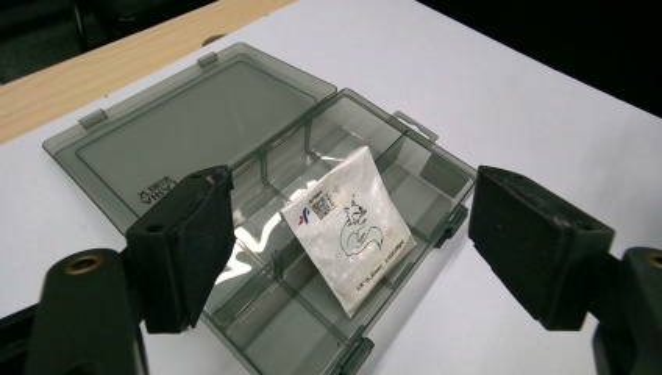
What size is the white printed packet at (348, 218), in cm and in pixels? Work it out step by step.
Physical size ≈ 7.6 cm
Endpoints: (322, 178), (385, 272)
Apparent size = sqrt((385 - 322)^2 + (272 - 178)^2) = 113 px
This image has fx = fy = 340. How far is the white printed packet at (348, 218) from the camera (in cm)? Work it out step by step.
Distance = focal length * physical size / apparent size = 340 * 7.6 / 113 = 22.9 cm
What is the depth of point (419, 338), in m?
0.217
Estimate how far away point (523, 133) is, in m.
0.341
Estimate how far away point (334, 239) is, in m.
0.213
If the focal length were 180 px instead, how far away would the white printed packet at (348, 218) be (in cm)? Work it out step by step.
Distance = focal length * physical size / apparent size = 180 * 7.6 / 113 = 12.1 cm
